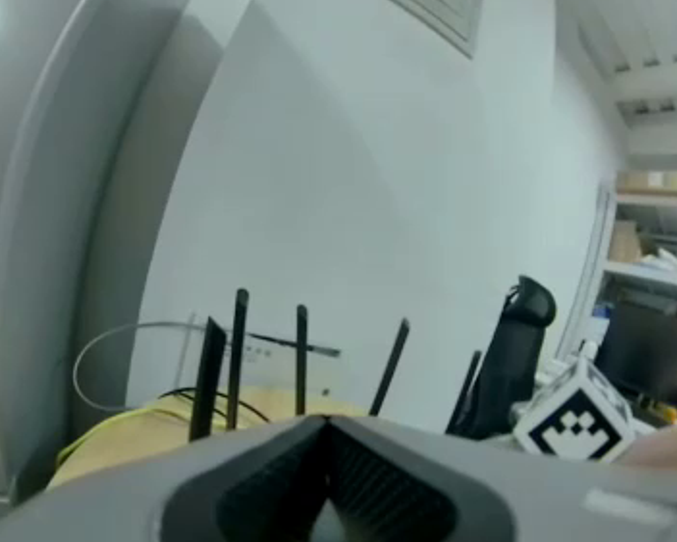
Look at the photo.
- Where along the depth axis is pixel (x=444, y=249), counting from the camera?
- 670 mm
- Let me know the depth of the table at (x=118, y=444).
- 236 mm
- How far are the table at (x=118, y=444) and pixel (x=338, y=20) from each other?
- 766 mm
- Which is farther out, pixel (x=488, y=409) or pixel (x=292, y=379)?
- pixel (x=488, y=409)
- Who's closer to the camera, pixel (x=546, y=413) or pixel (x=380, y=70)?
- pixel (x=546, y=413)
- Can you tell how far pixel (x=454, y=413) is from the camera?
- 320 mm
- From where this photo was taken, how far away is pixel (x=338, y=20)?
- 470 mm
